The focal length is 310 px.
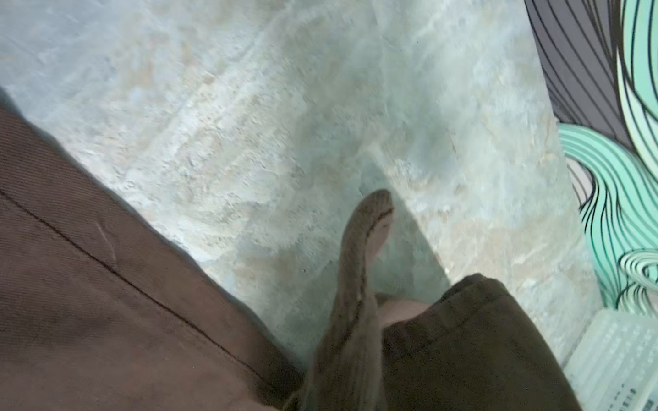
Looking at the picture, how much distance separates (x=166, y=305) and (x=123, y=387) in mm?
45

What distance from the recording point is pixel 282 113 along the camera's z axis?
201 mm

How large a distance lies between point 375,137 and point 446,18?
0.11 m

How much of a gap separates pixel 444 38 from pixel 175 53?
0.20 meters

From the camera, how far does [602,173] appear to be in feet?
1.30

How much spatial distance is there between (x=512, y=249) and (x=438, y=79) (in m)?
0.23

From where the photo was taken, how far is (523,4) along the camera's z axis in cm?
28.7

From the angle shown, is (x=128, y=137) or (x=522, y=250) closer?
(x=128, y=137)

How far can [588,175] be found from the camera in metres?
0.41

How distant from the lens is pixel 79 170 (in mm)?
158

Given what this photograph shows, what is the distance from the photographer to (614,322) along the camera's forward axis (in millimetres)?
512

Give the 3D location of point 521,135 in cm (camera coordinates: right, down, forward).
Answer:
(20.7, -7.0, 33.0)

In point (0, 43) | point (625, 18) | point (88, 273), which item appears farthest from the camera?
point (625, 18)

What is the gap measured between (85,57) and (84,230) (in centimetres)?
8.1

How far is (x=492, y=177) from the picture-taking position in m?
0.32

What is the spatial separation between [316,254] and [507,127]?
236mm

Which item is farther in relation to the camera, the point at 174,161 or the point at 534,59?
the point at 534,59

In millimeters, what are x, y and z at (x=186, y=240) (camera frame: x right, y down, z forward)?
(-87, 20, 190)

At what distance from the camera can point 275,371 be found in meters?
0.24

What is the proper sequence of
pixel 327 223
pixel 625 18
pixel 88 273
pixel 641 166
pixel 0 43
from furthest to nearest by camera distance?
pixel 641 166 → pixel 625 18 → pixel 327 223 → pixel 88 273 → pixel 0 43

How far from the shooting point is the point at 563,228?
423 mm

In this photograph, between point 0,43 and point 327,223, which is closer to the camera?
point 0,43

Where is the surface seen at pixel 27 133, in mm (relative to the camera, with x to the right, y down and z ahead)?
(-140, -32, 145)
